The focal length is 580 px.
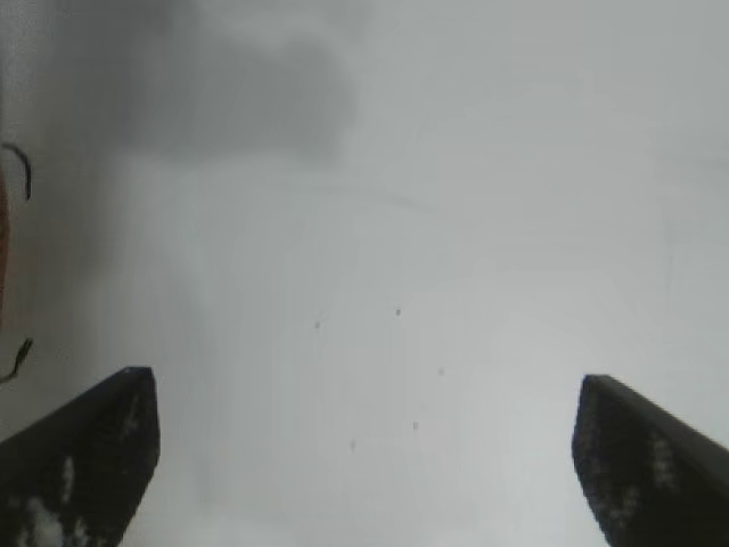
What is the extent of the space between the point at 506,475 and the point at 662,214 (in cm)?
17.0

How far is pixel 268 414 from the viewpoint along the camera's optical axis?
336 mm

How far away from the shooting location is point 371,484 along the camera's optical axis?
1.103 ft

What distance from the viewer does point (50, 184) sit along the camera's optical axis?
13.09 inches

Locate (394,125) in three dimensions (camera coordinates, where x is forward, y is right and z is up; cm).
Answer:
(32.6, 1.5, 7.5)

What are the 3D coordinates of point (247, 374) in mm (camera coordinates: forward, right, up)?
(335, -69, -65)

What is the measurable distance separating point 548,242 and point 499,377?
0.266 ft

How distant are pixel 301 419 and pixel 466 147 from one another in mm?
180

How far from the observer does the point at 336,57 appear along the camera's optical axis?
326 millimetres

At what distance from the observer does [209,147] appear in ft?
1.080

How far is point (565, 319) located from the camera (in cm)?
32.8

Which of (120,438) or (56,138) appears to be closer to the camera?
(120,438)

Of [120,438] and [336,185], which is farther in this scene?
[336,185]

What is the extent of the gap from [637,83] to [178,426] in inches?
12.61

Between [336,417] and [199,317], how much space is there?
97mm

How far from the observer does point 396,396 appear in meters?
0.333

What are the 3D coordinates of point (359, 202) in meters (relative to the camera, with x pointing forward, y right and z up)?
(0.328, -0.005, 0.033)

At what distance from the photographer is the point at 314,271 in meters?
0.331

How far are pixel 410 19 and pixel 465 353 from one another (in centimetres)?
18.8

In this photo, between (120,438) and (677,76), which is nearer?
(120,438)

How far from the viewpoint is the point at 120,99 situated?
33.0 cm
